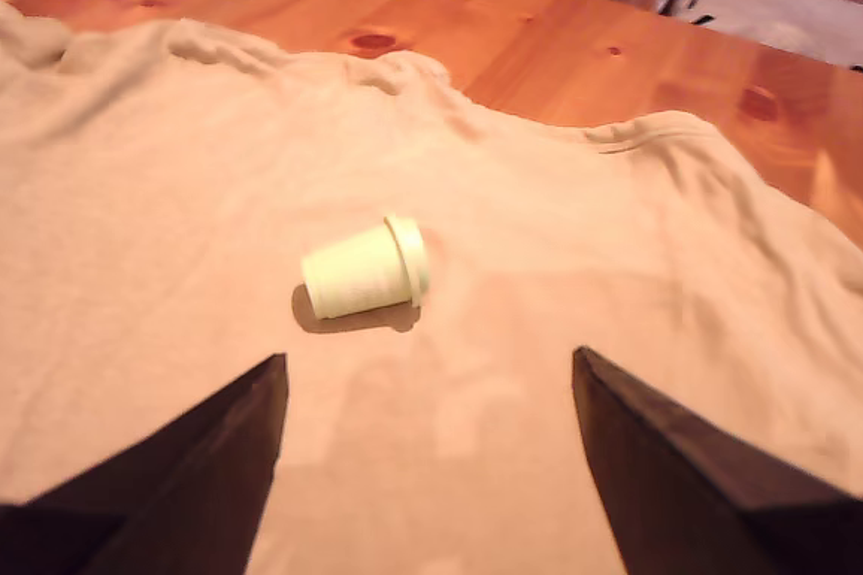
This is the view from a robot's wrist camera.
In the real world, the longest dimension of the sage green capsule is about 5 cm.
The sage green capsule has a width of 3 cm.
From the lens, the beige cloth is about 27 cm away.
